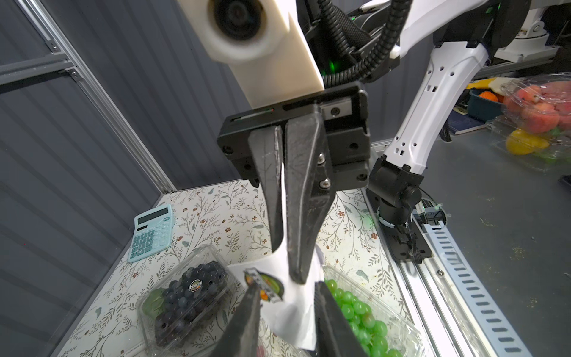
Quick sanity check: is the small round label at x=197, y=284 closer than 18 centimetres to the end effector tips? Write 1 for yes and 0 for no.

0

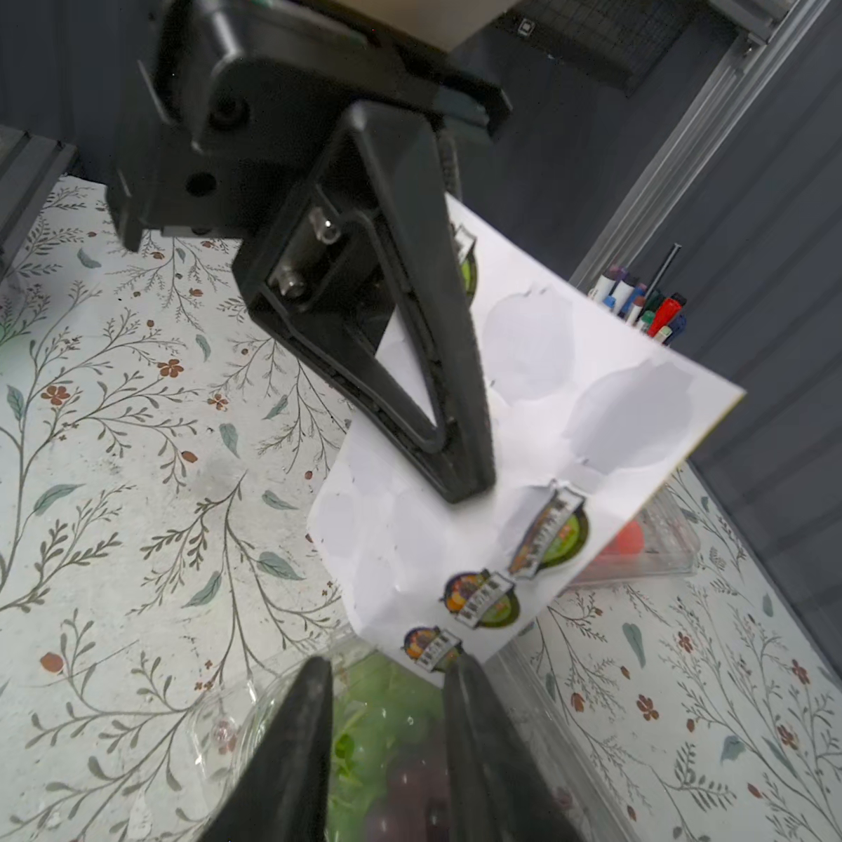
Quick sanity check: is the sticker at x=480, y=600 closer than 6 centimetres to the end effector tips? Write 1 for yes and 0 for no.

1

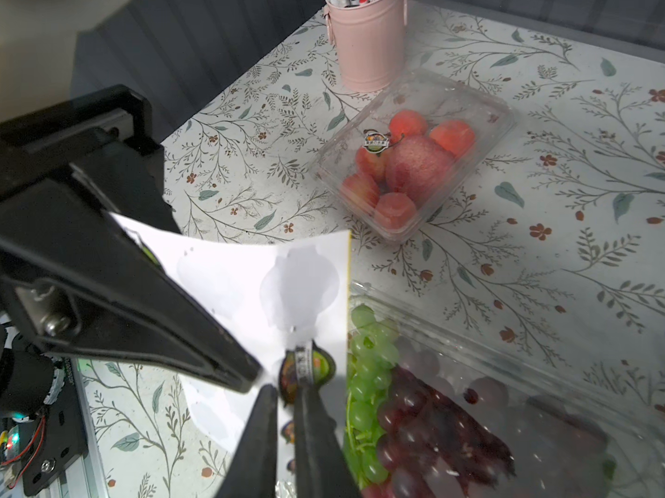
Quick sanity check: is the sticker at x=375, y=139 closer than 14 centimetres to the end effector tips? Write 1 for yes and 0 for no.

0

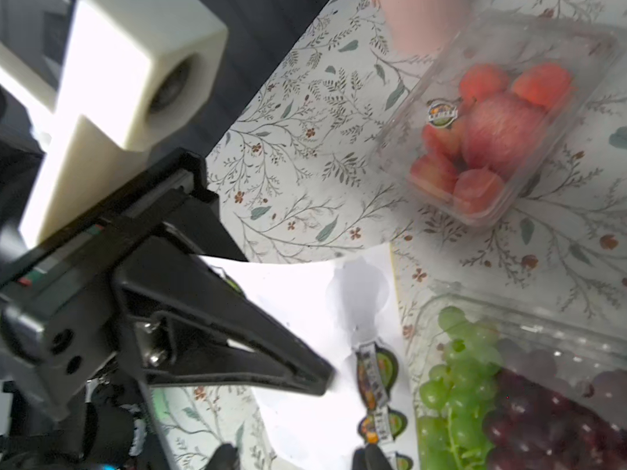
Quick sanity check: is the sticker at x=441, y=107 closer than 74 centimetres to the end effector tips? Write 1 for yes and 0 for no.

1

